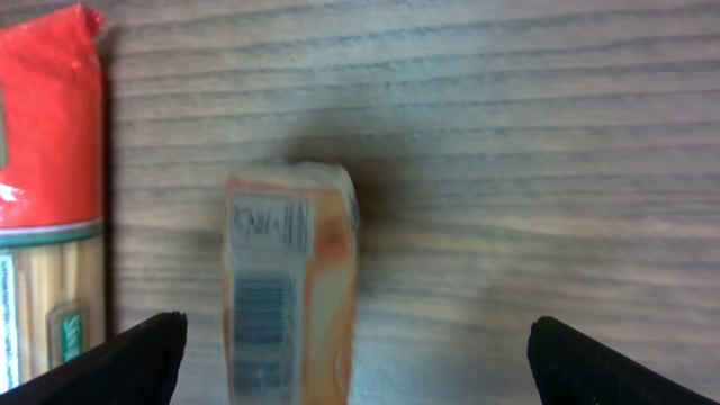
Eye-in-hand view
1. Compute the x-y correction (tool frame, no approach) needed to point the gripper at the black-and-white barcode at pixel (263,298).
Left 0.018 m, then up 0.024 m.
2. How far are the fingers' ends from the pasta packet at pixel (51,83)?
~0.108 m.
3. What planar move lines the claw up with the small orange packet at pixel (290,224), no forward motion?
Left 0.013 m, then up 0.037 m.
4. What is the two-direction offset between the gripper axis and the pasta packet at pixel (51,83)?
Left 0.084 m, then up 0.059 m.
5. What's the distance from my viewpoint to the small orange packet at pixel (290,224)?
~0.071 m.
